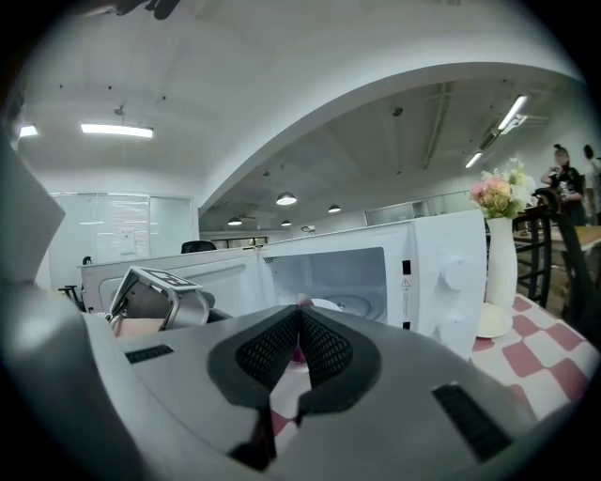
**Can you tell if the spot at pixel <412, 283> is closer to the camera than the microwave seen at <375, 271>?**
yes

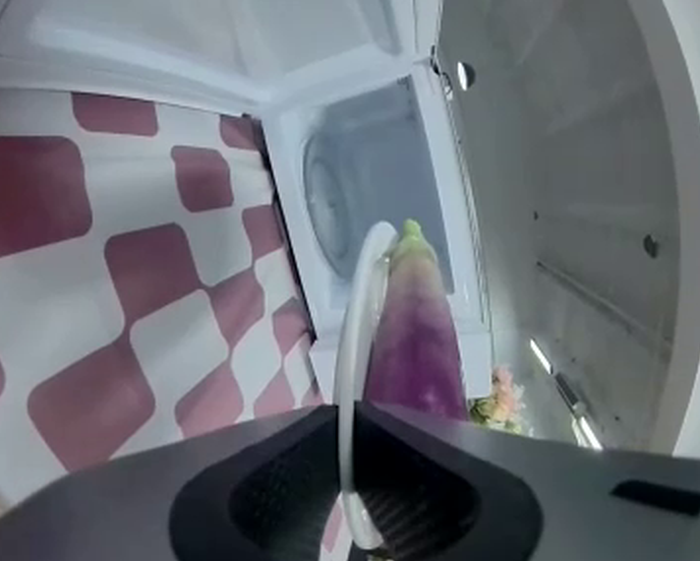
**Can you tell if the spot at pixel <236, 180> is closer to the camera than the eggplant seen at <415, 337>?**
no

